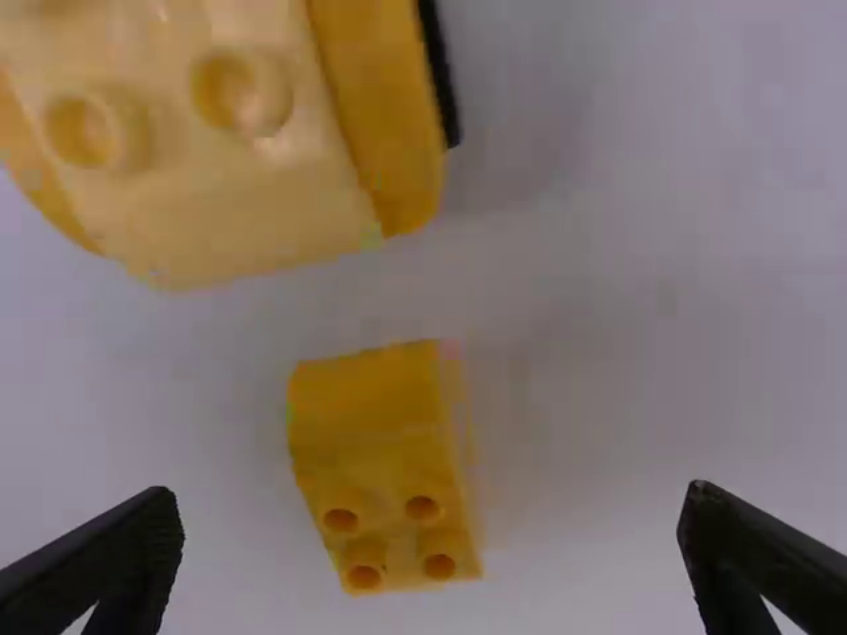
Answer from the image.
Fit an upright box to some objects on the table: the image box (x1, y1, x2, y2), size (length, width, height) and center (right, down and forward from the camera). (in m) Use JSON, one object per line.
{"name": "yellow toy block", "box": [287, 340, 482, 595], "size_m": [0.048, 0.033, 0.024], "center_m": [-0.006, 0.031, 0.111]}

